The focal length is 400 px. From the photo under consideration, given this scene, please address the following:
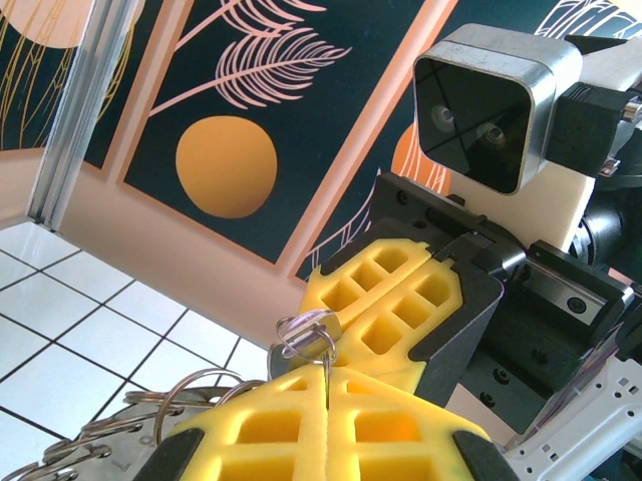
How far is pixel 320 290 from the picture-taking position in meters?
0.136

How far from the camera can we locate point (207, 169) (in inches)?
26.99

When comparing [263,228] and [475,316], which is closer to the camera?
[475,316]

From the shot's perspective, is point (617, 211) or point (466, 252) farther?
point (617, 211)

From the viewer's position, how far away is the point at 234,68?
631mm

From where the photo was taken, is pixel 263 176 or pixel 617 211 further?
pixel 263 176

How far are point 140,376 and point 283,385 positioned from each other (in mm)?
496

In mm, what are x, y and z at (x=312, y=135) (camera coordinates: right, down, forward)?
(-11, -177, 656)

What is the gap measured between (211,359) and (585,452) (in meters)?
0.477

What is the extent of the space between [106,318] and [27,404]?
0.166 m

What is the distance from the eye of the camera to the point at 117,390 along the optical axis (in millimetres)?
467

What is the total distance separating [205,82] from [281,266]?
33.6 centimetres

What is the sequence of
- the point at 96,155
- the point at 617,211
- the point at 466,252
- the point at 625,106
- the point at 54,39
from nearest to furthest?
1. the point at 625,106
2. the point at 466,252
3. the point at 617,211
4. the point at 54,39
5. the point at 96,155

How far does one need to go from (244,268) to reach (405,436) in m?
0.681

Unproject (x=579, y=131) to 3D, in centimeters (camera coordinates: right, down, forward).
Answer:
(7.3, -3.1, 11.0)

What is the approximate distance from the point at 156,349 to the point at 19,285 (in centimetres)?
19.8

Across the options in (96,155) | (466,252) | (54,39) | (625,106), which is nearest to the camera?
(625,106)

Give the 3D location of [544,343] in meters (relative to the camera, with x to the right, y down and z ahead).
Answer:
(0.081, 0.036, 0.141)

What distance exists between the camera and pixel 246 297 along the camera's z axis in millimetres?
751

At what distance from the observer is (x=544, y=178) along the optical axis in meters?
0.137

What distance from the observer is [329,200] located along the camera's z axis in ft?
2.257

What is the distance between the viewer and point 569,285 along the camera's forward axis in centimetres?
13.6

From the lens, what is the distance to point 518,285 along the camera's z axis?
0.149m
